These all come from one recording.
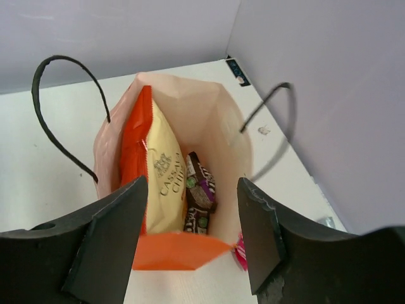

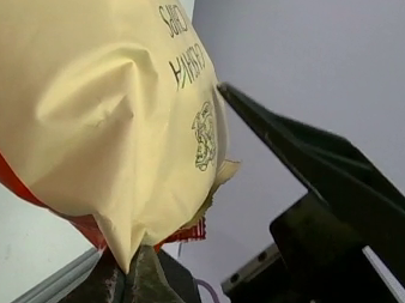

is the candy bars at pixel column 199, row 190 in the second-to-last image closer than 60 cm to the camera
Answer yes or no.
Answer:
Yes
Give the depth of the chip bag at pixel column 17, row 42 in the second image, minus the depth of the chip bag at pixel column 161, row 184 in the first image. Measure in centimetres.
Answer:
-19.9
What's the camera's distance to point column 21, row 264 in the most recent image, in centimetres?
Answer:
41.5
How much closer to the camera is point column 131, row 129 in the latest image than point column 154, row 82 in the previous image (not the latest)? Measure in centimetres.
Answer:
18.9
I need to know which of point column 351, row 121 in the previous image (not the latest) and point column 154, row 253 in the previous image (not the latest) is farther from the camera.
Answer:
point column 351, row 121 in the previous image (not the latest)
